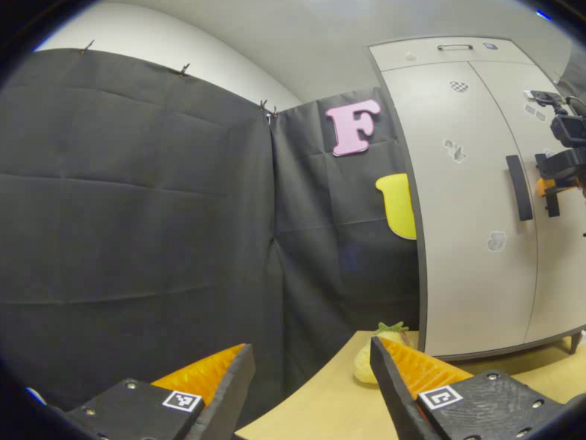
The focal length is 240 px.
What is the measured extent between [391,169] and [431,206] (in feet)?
2.133

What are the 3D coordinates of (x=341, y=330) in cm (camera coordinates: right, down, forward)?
(24.3, 65.0, 109.2)

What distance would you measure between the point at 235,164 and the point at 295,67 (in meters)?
2.159

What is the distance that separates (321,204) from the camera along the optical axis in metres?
1.165

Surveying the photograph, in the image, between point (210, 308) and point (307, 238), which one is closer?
point (210, 308)

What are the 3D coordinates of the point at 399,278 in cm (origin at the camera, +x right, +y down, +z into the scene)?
(48.2, 30.2, 97.6)

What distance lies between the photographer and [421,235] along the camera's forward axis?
453mm

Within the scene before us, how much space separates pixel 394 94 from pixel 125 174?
837mm

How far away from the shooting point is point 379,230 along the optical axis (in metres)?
1.026

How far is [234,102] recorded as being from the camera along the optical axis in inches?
44.70

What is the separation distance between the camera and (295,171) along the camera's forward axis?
122.9cm

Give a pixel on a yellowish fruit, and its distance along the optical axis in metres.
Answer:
(363, 365), 0.549 metres

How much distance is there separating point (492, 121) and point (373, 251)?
81.0cm

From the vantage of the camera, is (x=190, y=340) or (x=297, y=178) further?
(x=297, y=178)

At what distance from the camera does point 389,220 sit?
991mm

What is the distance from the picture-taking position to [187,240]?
80.1cm

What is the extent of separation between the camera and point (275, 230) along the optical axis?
1.244 meters

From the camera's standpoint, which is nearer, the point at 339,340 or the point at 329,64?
the point at 339,340
